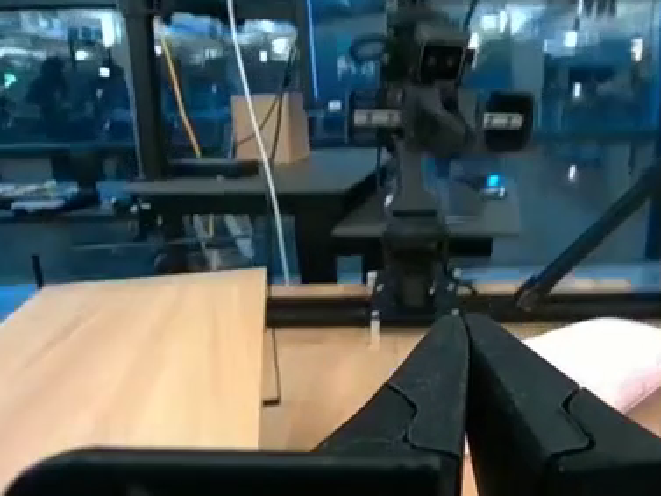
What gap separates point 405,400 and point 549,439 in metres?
0.02

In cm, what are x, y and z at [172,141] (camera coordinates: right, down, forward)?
(-33.1, -22.9, 126.8)

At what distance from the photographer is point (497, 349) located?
0.273 feet

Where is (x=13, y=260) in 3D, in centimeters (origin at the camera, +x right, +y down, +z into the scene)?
(-158.4, 6.1, 311.0)

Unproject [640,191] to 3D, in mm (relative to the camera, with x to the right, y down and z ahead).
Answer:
(405, -73, 691)

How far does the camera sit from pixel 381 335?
0.74 m

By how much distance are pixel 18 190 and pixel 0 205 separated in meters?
0.23

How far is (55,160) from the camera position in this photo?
10.647 ft

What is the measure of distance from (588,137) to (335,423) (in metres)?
2.87

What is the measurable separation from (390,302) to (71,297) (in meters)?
0.40

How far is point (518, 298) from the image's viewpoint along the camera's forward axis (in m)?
0.75

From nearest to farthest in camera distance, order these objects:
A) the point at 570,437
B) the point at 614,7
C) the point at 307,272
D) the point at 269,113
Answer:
the point at 570,437
the point at 307,272
the point at 269,113
the point at 614,7

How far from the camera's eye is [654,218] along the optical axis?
720 millimetres

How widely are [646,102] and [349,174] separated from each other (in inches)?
96.29

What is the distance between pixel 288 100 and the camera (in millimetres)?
1301

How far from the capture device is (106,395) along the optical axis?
1.127ft

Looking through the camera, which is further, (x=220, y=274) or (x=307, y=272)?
(x=307, y=272)

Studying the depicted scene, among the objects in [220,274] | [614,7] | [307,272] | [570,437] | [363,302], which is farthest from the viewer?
[614,7]

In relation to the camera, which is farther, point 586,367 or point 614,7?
point 614,7

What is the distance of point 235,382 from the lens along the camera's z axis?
1.141 feet

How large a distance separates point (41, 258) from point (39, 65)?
1.06 m

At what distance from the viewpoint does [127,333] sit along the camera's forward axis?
429 mm

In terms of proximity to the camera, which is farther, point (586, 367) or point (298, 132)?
point (298, 132)
